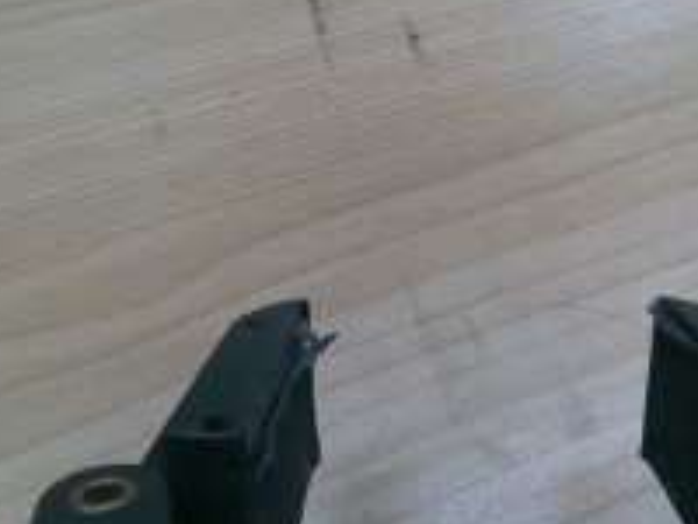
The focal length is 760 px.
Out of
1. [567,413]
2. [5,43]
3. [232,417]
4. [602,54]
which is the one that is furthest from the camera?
[5,43]

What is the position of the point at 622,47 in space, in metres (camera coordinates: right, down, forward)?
(0.065, -0.051, 0.179)

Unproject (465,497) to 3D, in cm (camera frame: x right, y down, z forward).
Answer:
(2.1, 4.1, 12.9)

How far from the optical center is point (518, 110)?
0.568ft

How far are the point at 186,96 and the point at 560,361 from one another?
0.108 meters

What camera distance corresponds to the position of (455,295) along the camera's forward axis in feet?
0.494

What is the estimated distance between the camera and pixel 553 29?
0.605 feet

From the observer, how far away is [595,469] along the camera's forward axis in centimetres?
12.8

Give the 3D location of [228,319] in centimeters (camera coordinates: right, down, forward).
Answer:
(-2.4, 1.2, 15.5)

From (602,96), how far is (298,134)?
0.070 meters

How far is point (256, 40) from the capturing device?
0.194 meters

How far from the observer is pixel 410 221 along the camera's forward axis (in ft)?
0.528

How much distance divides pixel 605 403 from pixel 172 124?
0.116m

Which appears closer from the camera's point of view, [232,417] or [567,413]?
[232,417]

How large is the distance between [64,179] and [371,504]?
10.4cm

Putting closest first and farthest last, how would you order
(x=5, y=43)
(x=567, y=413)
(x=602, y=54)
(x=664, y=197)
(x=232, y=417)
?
(x=232, y=417)
(x=567, y=413)
(x=664, y=197)
(x=602, y=54)
(x=5, y=43)

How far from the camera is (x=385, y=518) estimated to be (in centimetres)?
12.9

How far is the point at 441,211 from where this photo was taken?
161 mm

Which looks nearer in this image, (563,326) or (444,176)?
(563,326)

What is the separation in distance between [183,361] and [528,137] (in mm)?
88

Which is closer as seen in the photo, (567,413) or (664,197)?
(567,413)

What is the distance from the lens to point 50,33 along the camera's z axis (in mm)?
204

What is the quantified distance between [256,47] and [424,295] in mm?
82
